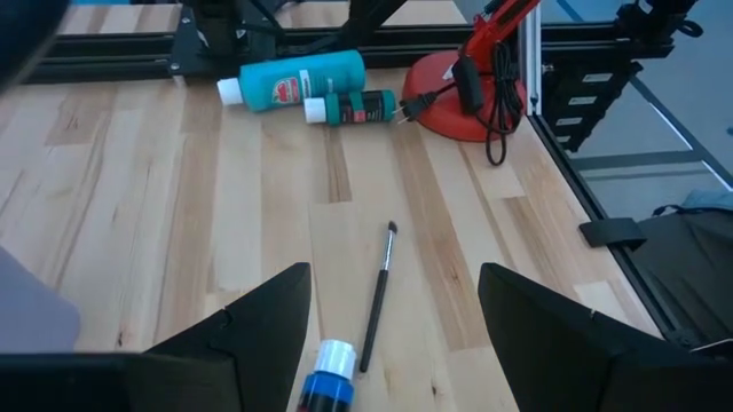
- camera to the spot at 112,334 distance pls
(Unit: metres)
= 0.274
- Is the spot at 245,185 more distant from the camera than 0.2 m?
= Yes.
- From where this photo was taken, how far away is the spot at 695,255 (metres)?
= 0.610
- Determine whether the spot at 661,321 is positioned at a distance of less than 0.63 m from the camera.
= Yes.
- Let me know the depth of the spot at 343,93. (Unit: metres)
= 0.428
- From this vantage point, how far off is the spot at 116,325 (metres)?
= 0.278
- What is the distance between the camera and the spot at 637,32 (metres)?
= 0.544
